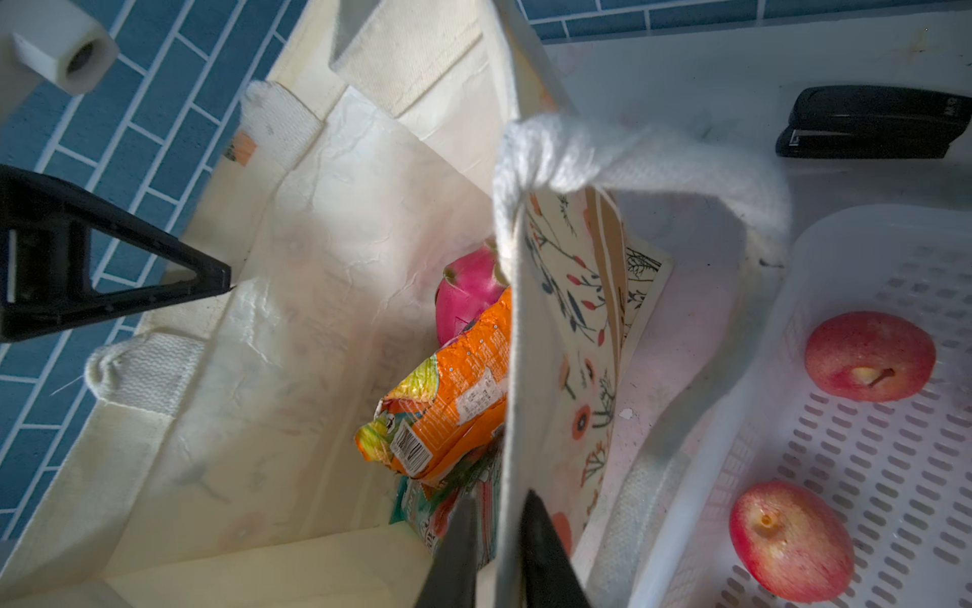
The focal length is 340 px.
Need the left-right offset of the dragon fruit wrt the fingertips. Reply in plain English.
From here, 0.012 meters to the left.
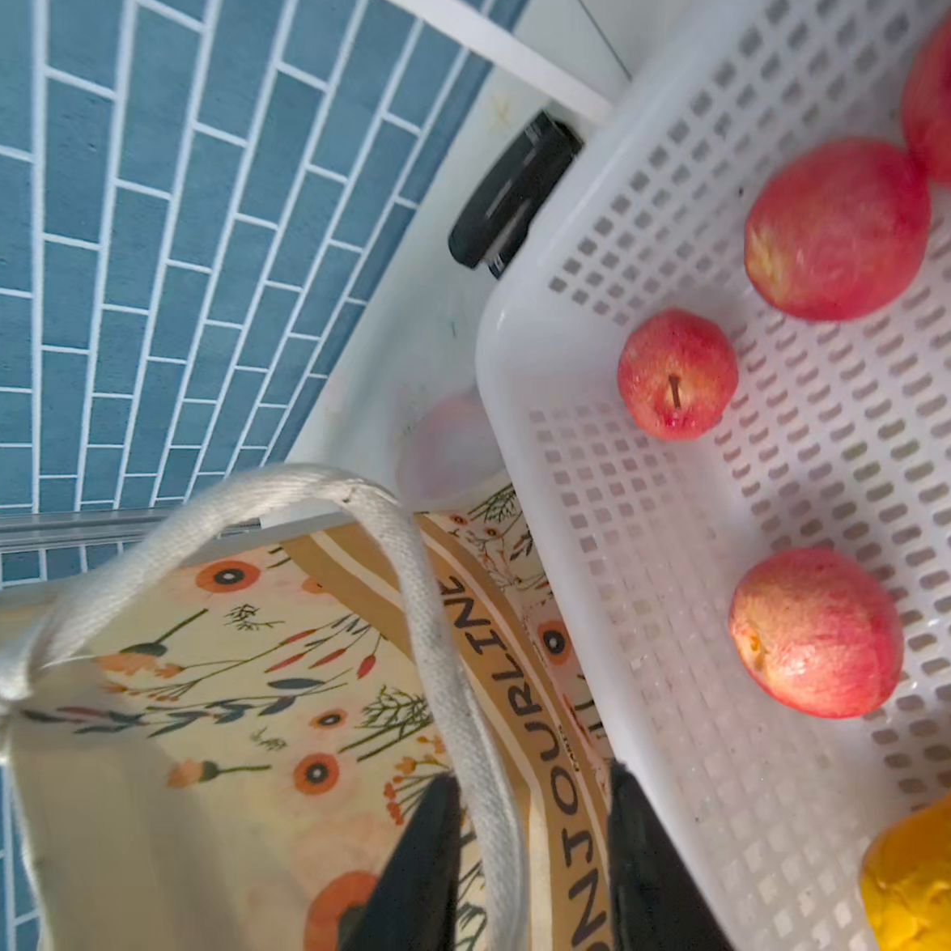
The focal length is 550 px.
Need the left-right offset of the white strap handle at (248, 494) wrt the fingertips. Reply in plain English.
From here, 0.091 meters to the left.
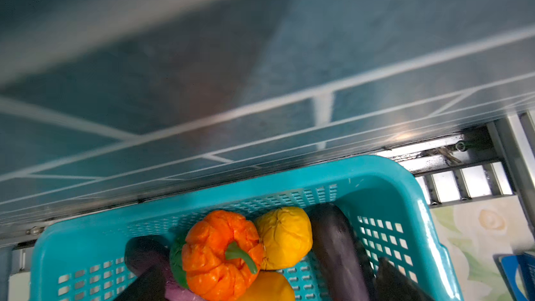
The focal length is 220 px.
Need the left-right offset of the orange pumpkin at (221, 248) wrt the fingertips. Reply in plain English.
From here, 0.034 meters to the left.
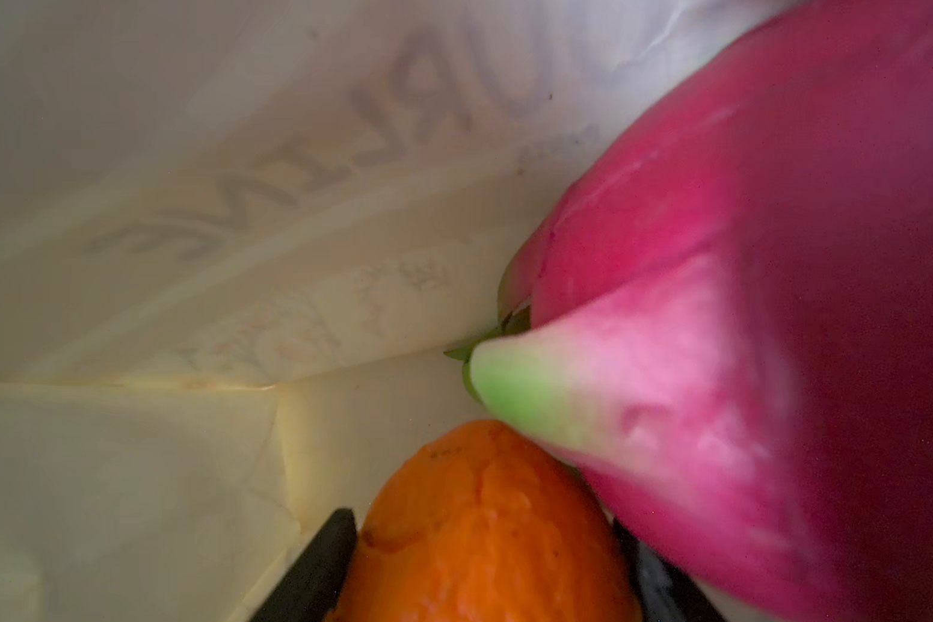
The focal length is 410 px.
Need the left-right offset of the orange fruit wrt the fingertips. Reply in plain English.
From here, 0.003 meters to the left.
